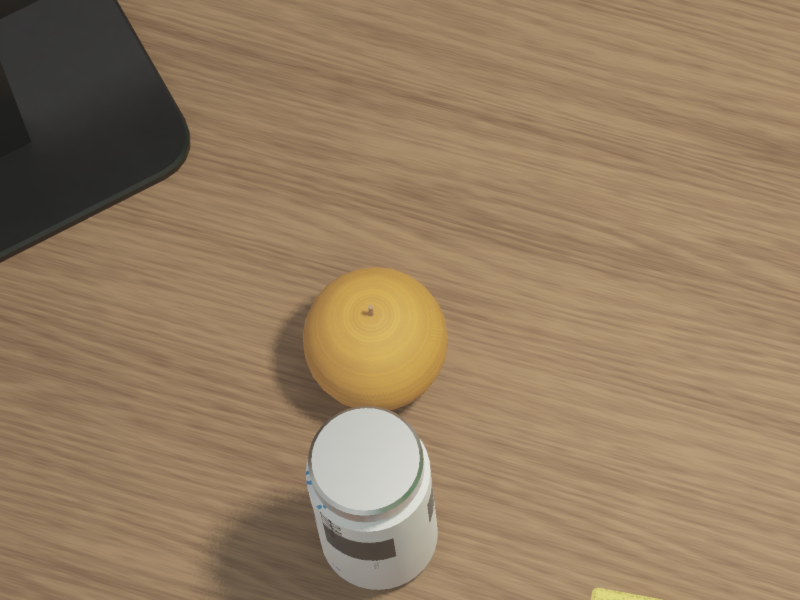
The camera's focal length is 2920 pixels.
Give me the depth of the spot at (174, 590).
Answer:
1.6 m.
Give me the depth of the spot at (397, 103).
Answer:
1.7 m.
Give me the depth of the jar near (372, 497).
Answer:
1.4 m.
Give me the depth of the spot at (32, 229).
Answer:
1.6 m.
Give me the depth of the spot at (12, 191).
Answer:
1.6 m.
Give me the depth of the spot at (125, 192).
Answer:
1.6 m.
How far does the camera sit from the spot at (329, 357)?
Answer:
1.5 m.
